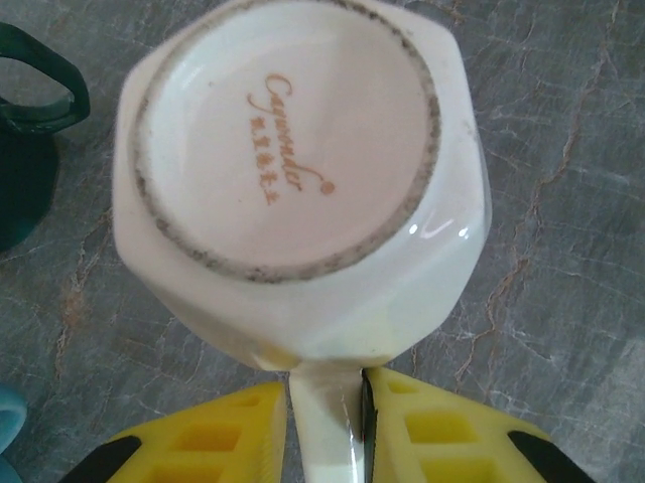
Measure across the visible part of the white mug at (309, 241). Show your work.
True size: about 5.7 cm
Edges: (117, 241), (483, 241)
Size in pixels = 483 - 117 = 366 px
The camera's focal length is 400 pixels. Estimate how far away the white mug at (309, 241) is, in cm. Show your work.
Depth = focal length * true size / size in pixels = 400 * 5.7 / 366 = 6.2 cm
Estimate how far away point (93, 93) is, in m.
0.198
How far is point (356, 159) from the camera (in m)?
0.058
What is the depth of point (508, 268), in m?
0.157
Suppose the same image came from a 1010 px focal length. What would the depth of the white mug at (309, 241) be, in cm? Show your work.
Depth = focal length * true size / size in pixels = 1010 * 5.7 / 366 = 15.7 cm
